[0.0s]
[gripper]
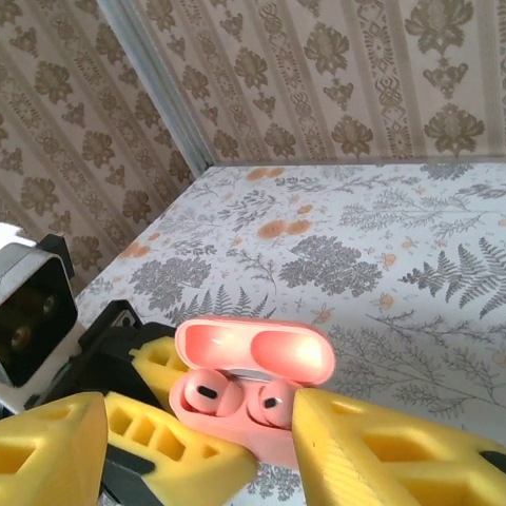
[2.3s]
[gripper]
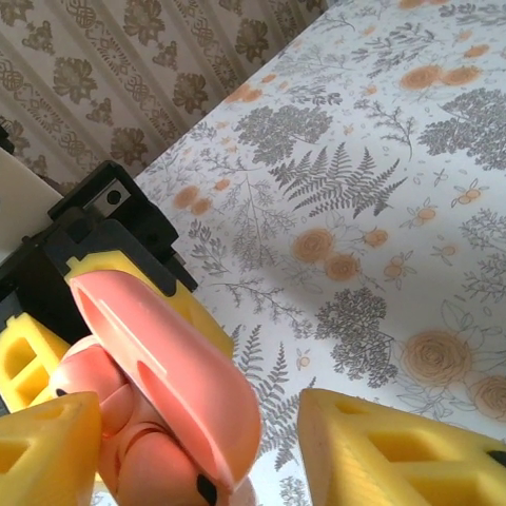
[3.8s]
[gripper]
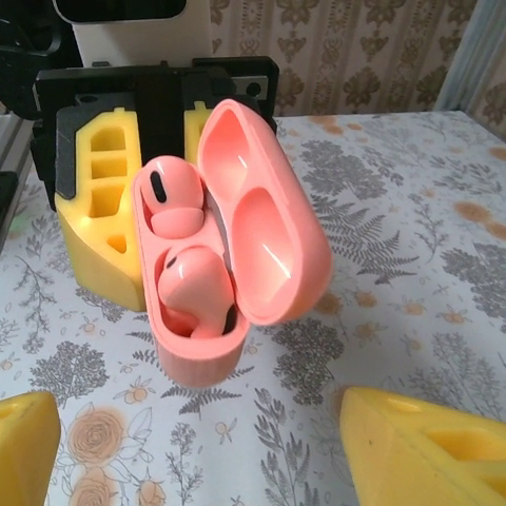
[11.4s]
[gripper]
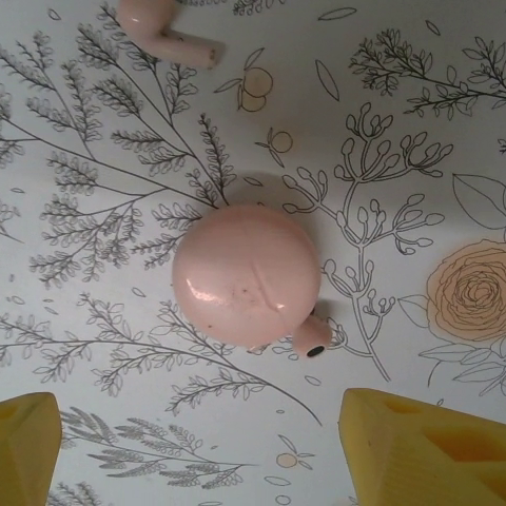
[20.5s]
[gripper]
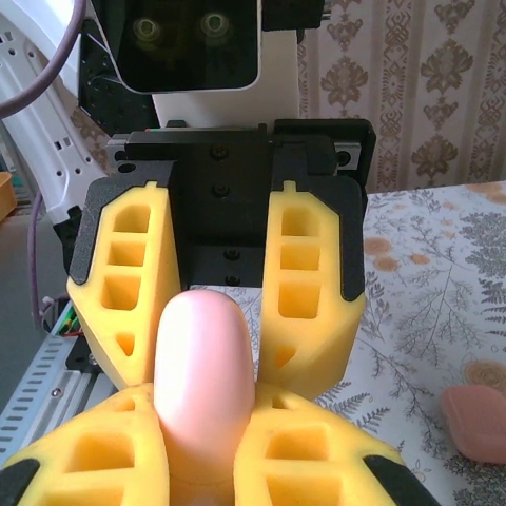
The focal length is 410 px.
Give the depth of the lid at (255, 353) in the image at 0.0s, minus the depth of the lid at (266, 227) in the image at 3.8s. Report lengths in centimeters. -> 6.3cm
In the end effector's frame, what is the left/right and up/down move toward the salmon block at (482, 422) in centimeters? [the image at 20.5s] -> 21.0cm to the right, 16.6cm down
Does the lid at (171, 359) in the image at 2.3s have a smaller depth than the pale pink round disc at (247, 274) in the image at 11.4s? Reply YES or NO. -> YES
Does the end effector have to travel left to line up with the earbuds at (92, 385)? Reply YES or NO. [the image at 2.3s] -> YES
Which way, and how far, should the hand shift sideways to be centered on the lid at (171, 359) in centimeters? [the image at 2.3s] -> 0.5cm to the left
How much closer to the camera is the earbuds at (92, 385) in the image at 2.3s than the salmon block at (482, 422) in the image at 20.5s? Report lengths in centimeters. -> 20.3cm
